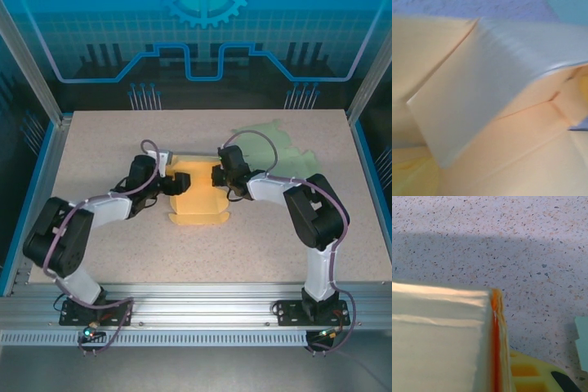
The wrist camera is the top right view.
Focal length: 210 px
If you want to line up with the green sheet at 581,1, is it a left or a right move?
right

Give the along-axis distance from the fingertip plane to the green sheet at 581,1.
341 mm

